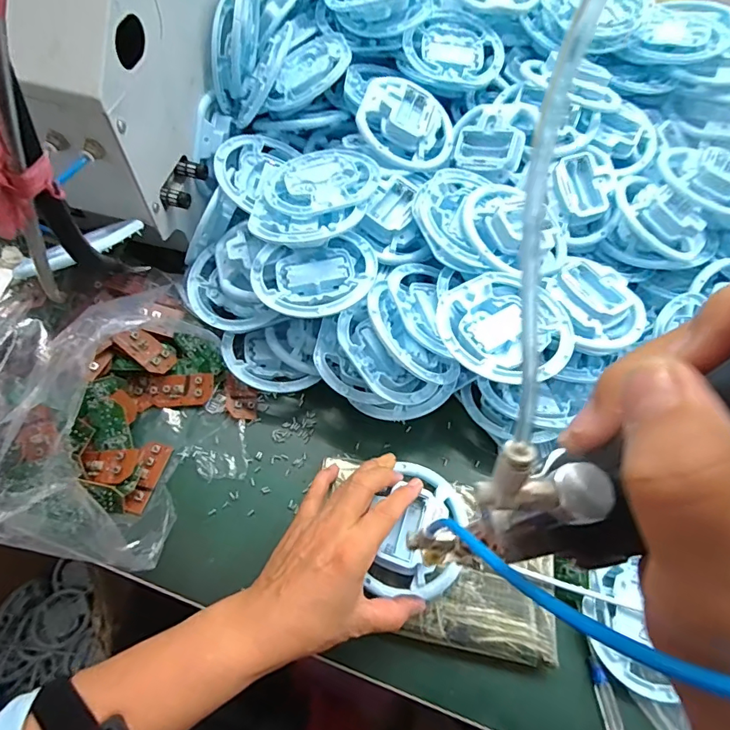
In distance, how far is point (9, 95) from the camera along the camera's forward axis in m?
0.200

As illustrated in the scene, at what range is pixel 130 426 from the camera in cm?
41.9

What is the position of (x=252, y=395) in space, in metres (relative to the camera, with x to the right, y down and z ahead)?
(-0.108, 0.029, 0.440)

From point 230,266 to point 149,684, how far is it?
32.2cm

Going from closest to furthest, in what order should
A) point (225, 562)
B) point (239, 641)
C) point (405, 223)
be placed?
1. point (239, 641)
2. point (225, 562)
3. point (405, 223)

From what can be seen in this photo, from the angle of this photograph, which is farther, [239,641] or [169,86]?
[169,86]

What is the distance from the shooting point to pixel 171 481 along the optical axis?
40.1 centimetres

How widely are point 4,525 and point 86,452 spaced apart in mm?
95

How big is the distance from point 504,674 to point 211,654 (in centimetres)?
22.7

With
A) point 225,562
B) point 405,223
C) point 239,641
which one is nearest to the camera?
point 239,641

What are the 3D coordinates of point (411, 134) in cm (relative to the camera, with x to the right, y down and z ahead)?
(4.4, -22.0, 43.8)

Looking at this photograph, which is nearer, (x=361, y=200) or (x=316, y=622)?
(x=316, y=622)

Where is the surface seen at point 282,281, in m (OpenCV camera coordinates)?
(-0.070, -0.072, 0.391)

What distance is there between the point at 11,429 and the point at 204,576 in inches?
6.89

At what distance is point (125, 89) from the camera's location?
1.110 feet

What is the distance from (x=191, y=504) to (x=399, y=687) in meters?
0.220

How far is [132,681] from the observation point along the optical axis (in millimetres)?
271

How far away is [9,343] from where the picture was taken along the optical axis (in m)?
0.348

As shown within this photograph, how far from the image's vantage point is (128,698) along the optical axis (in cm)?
26.4

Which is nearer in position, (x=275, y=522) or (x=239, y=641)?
(x=239, y=641)

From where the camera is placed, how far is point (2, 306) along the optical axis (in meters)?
0.363

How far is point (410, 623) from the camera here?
34.5cm
